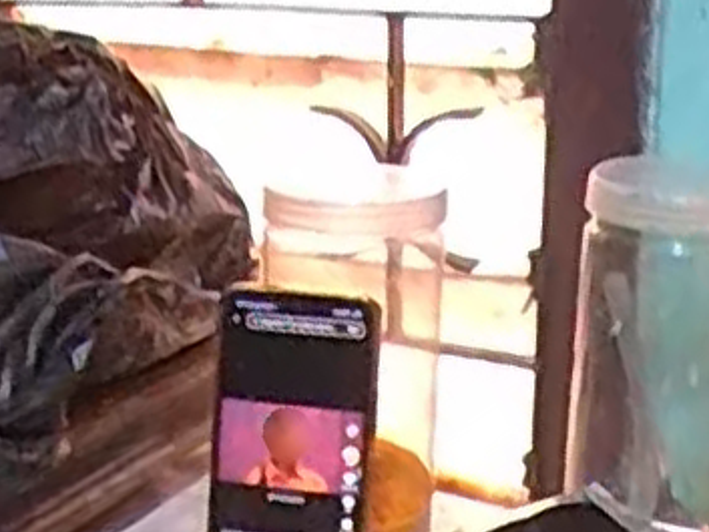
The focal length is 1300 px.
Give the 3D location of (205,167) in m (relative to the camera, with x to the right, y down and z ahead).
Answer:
(-0.090, -0.059, 0.781)

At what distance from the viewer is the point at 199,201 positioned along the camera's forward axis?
772mm

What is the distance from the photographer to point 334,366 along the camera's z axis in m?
0.605

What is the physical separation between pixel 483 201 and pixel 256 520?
26.8 cm

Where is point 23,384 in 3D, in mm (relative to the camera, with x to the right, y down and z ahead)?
(-156, 56, 607)

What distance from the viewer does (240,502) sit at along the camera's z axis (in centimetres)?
62.0

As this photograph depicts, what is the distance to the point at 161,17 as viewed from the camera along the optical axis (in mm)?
854

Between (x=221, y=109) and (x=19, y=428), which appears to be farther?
(x=221, y=109)

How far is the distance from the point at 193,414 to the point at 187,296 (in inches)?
3.18

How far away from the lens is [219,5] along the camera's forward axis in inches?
32.45

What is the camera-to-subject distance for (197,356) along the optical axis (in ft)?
2.415

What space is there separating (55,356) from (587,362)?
10.53 inches

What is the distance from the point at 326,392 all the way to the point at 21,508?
0.525ft

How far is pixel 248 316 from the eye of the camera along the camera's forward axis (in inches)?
24.07

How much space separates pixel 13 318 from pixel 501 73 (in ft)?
1.113

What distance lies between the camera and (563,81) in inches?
28.16

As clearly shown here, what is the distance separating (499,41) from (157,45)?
24.0 centimetres

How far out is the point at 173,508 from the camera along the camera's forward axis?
749 mm

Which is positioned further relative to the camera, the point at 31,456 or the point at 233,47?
the point at 233,47

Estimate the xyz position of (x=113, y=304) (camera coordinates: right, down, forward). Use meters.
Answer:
(-0.122, 0.019, 0.653)
